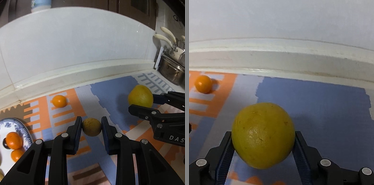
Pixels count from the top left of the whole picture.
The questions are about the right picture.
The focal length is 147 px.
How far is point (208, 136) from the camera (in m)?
0.185
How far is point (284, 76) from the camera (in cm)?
26.3
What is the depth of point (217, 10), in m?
0.232
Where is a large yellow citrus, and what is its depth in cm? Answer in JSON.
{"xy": [263, 135], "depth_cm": 8.6}
